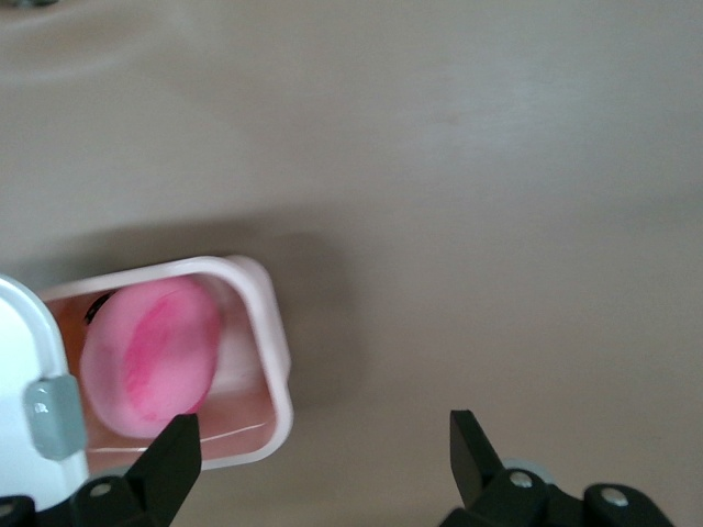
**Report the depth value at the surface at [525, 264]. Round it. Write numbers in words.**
fifty-five centimetres

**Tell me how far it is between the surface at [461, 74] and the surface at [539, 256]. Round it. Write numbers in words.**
twenty-five centimetres

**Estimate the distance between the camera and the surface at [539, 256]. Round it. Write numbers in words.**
fifty-five centimetres

